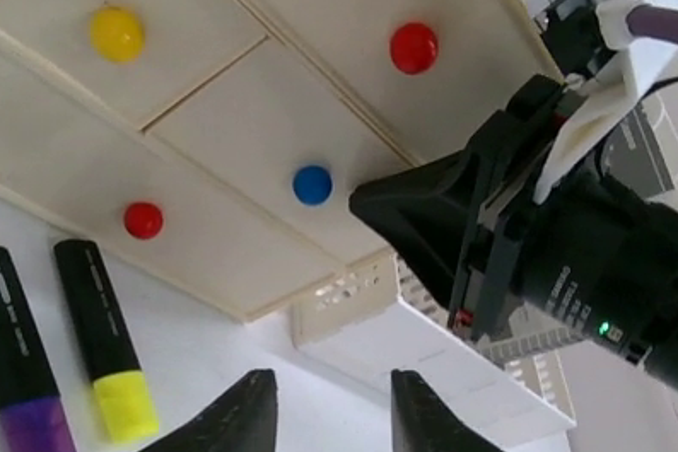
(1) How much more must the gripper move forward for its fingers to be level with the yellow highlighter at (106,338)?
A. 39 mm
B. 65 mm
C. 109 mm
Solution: C
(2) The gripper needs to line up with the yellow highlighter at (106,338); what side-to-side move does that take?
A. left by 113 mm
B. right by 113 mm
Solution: A
